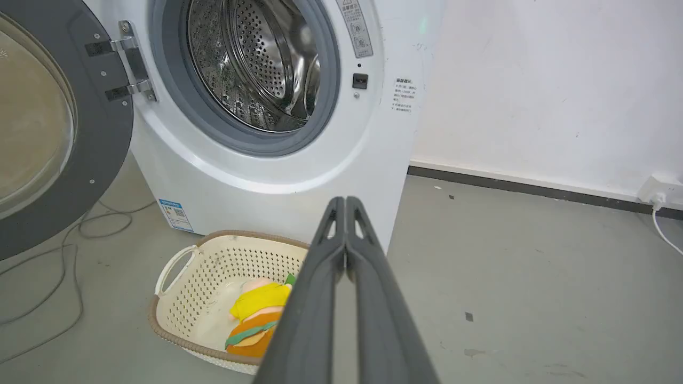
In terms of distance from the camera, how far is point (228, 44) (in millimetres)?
700

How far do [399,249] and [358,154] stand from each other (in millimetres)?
407

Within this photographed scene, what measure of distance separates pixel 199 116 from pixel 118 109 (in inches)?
5.23

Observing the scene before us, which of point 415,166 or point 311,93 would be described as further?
point 415,166

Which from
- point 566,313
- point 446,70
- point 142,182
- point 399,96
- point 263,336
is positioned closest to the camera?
point 399,96

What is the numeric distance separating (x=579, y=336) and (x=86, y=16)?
1131 millimetres

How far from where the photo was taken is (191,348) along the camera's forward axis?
40.1cm

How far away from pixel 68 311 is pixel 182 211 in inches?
13.15

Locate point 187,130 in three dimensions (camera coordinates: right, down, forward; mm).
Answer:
(-317, -126, 539)

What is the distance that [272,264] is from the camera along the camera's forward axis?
615mm

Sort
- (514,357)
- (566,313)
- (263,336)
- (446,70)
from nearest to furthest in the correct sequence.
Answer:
(263,336), (514,357), (566,313), (446,70)

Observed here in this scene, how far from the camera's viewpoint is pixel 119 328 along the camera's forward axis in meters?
0.554

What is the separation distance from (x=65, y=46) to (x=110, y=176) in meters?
0.226

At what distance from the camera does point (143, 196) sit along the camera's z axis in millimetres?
916

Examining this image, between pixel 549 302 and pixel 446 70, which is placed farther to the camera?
pixel 446 70

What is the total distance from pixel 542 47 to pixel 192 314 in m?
1.103

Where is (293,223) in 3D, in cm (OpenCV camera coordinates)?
(-10.7, 7.4, 60.5)

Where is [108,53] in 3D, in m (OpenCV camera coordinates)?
(-0.385, -0.231, 0.417)

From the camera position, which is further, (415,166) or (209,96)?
(415,166)

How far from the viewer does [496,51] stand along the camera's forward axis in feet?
2.386

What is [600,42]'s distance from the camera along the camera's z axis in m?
0.656

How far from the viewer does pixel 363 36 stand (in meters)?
0.361

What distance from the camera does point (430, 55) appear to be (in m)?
0.342
